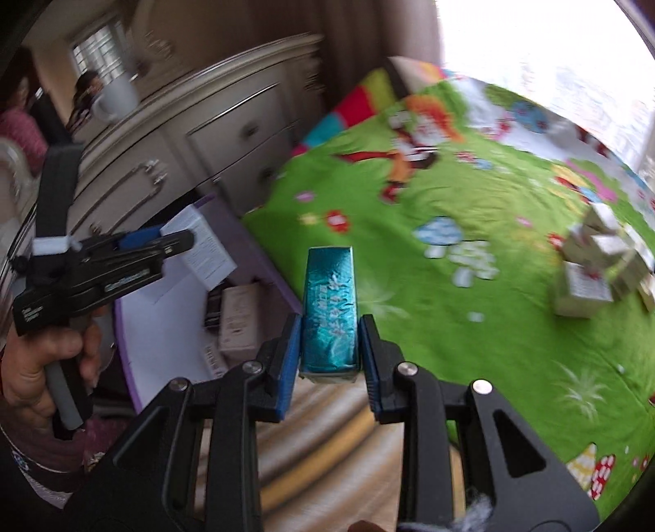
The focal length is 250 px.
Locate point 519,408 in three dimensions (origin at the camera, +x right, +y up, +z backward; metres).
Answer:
(0.162, -0.132, -0.140)

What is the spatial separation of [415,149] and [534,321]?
304 millimetres

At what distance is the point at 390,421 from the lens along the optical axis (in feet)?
0.21

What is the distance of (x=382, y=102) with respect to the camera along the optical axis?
1.135 ft

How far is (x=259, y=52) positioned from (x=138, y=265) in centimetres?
42.5

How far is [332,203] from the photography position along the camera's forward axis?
29.0cm

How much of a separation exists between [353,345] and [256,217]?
0.24 meters

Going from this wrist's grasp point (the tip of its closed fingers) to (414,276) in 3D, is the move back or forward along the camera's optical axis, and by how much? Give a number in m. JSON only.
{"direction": "forward", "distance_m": 0.107}

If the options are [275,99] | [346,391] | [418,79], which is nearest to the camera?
[346,391]

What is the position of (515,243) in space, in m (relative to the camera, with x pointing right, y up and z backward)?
(0.214, 0.013, -0.235)

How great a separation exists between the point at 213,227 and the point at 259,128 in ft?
0.72

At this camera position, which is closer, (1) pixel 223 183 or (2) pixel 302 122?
(1) pixel 223 183

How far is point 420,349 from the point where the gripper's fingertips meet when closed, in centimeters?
10.9

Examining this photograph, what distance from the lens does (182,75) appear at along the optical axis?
1.751 ft

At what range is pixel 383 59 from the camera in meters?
0.32

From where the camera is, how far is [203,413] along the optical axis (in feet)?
0.20

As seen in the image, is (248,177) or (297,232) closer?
(297,232)

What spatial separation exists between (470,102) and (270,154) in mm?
457

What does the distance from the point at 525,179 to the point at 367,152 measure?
25.9 cm

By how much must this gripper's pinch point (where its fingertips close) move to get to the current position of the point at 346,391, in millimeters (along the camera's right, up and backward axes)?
(11, -68, -44)

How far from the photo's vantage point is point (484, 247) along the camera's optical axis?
0.24 meters

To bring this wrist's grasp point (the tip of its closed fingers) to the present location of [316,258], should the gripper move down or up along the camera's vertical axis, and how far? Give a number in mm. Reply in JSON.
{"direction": "up", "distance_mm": 35}

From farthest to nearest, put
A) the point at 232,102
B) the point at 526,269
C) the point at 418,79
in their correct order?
the point at 232,102 → the point at 418,79 → the point at 526,269

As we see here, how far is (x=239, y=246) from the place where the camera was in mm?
449

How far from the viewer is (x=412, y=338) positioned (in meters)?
0.20

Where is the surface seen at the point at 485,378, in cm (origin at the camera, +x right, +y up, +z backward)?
(13.2, -10.6, -16.6)

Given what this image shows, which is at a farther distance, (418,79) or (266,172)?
(266,172)
